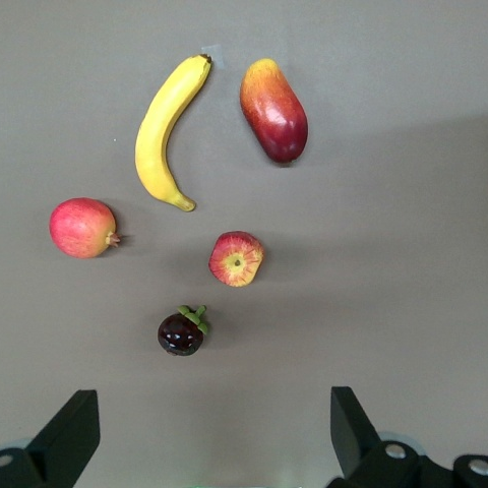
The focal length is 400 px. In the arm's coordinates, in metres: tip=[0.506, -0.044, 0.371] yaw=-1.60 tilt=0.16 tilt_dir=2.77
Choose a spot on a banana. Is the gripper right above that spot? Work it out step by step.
Banana: at (166, 133)
Where the gripper would land: (248, 232)
Offset right in the image ≈ -0.101 m
Offset up in the image ≈ 0.124 m
Image right, in the arm's axes = (cos(yaw), sin(yaw)) = (cos(-1.60), sin(-1.60)) = (-0.029, -1.000)
Image up, in the arm's axes = (-sin(yaw), cos(yaw)) = (1.000, -0.029)
Move = offset right * image right + offset up * image up = -0.101 * (-0.029, -1.000) + 0.124 * (1.000, -0.029) = (0.127, 0.097) m
Target = tip + move = (0.506, -0.044) + (0.127, 0.097) = (0.633, 0.053) m
Length of the move = sqrt(0.127^2 + 0.097^2) = 0.160 m
Lined up (within 0.02 m)? 0.160 >= 0.02, so no
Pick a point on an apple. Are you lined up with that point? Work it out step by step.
Apple: at (236, 259)
Where the gripper would land: (248, 232)
Offset right in the image ≈ -0.014 m
Offset up in the image ≈ -0.027 m
Image right, in the arm's axes = (cos(yaw), sin(yaw)) = (cos(-1.60), sin(-1.60)) = (-0.029, -1.000)
Image up, in the arm's axes = (-sin(yaw), cos(yaw)) = (1.000, -0.029)
Move = offset right * image right + offset up * image up = -0.014 * (-0.029, -1.000) + (-0.027) * (1.000, -0.029) = (-0.027, 0.015) m
Target = tip + move = (0.506, -0.044) + (-0.027, 0.015) = (0.479, -0.029) m
Length of the move = sqrt((-0.027)^2 + 0.015^2) = 0.031 m
Lined up (within 0.02 m)? 0.031 >= 0.02, so no
